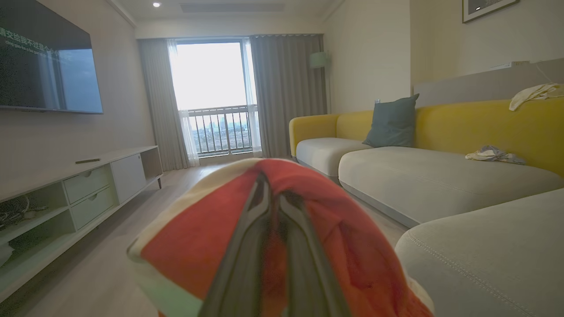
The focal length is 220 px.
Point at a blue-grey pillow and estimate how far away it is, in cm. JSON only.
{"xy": [392, 131], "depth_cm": 176.5}
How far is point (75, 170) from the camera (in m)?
1.13
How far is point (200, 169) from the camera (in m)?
3.19
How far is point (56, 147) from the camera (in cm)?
143.7
